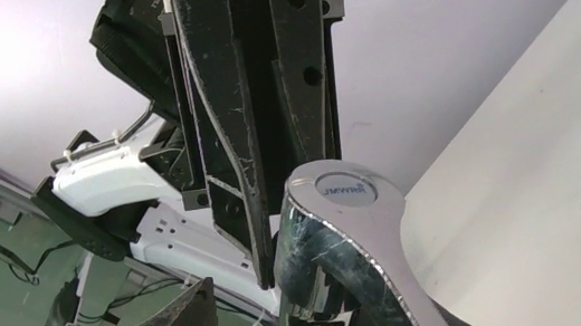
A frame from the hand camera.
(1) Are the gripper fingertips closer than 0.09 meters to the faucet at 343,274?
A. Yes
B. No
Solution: A
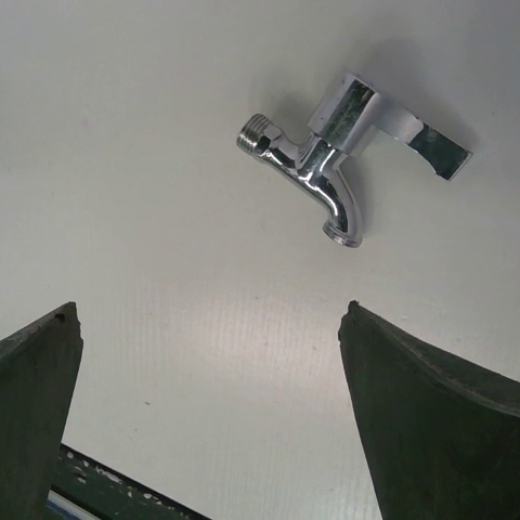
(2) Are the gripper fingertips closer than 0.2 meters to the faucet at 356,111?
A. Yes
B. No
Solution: A
